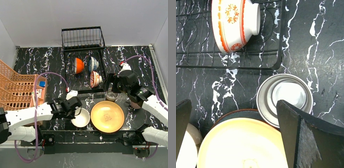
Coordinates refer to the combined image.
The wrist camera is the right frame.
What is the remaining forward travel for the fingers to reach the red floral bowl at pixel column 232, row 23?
I'd say 12.8 centimetres.

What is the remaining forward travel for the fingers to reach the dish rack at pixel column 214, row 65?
I'd say 18.0 centimetres.

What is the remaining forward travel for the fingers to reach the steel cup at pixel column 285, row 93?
I'd say 5.9 centimetres.

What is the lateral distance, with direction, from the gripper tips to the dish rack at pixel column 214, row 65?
Best guess: 5.1 centimetres to the left.

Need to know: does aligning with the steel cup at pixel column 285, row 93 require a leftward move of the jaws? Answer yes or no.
no

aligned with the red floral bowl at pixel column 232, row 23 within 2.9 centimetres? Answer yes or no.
yes

